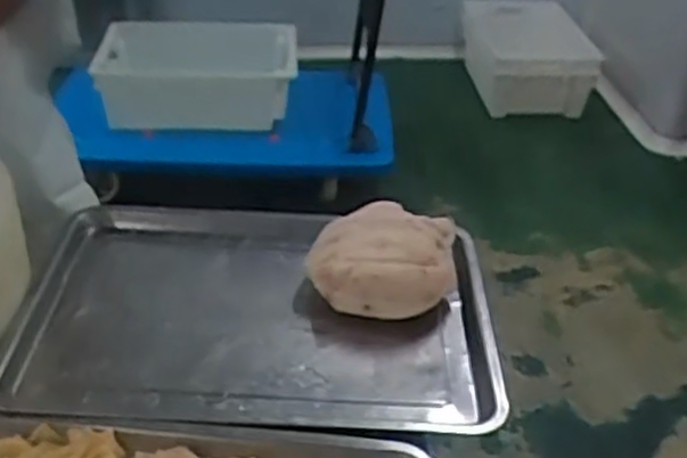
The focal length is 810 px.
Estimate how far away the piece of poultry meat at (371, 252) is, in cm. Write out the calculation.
Opposite edges: (305, 262), (454, 262)
Physical span ~ 17.4 cm
Span in pixels = 454 - 305 = 149 px
Distance = focal length * physical span / span in pixels = 810 * 17.4 / 149 = 94.6 cm
